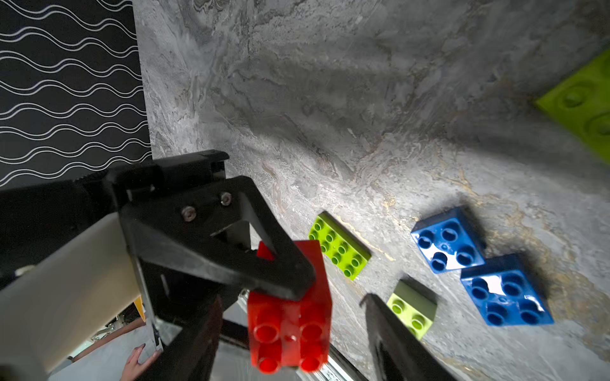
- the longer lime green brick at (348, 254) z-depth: 8.3 inches
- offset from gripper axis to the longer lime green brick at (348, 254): right: 2.0 inches, then down: 2.4 inches
